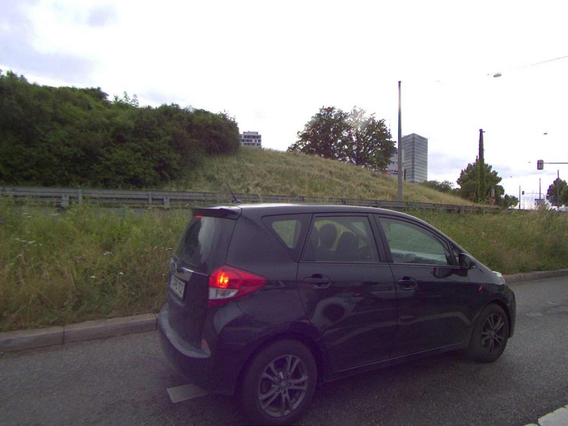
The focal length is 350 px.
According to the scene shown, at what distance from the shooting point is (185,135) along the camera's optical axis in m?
25.3

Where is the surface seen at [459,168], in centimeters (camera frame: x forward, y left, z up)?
(7586, -3762, 908)

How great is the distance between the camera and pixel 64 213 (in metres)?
6.23

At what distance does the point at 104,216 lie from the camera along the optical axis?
21.0 ft

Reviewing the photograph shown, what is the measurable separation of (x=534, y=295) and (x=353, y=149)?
44.7 m

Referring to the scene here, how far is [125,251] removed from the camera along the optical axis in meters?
5.60

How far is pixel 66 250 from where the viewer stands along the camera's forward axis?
5334 millimetres

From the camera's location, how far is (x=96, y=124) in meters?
21.3

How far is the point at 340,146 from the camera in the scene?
51.1 m

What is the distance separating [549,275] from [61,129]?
23.3 m

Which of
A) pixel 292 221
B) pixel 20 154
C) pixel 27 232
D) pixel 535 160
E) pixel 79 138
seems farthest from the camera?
pixel 535 160

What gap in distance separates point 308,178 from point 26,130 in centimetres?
2038

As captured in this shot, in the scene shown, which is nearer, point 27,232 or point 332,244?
point 332,244

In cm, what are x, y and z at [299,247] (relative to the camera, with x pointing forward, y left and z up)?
(380, -17, -36)

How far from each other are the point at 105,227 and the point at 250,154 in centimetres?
3066

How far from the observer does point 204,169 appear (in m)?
27.7

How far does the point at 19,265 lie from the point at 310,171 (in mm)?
29836

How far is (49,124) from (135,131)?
4831 millimetres

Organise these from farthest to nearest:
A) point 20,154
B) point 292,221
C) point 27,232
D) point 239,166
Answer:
point 239,166, point 20,154, point 27,232, point 292,221

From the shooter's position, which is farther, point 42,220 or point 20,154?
point 20,154

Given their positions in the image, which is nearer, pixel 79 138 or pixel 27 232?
pixel 27 232

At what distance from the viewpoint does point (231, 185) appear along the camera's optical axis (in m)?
25.5

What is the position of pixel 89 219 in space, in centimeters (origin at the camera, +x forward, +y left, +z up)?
(665, 373, -13)
